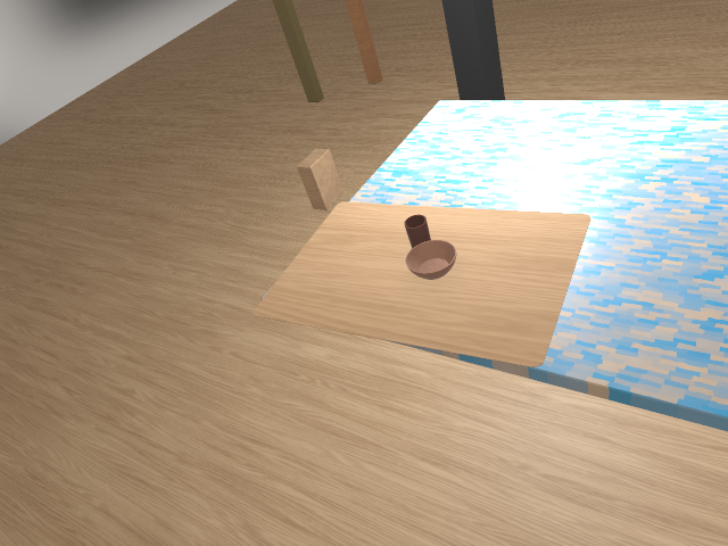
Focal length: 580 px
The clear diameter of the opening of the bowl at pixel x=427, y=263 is 8.9 centimeters.
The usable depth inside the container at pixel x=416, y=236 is 6.0 centimeters.
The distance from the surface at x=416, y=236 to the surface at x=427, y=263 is 5.5 centimeters.
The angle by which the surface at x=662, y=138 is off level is 0 deg.
